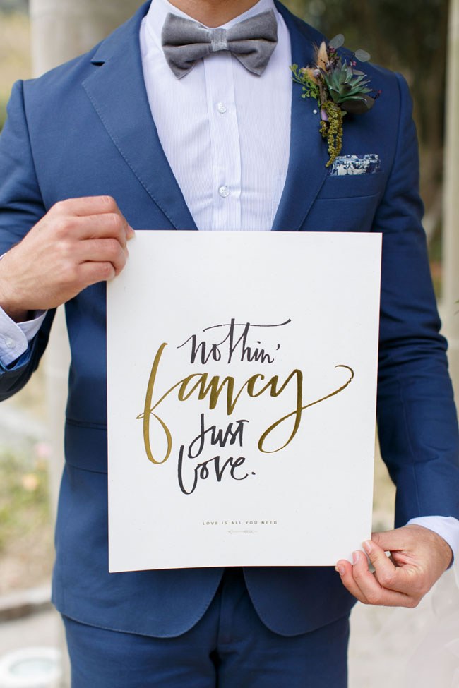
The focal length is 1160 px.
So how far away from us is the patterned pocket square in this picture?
approx. 1.24 m
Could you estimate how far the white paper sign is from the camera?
approx. 1.14 m
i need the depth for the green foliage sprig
approx. 1.23 m
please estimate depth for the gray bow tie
approx. 1.24 m
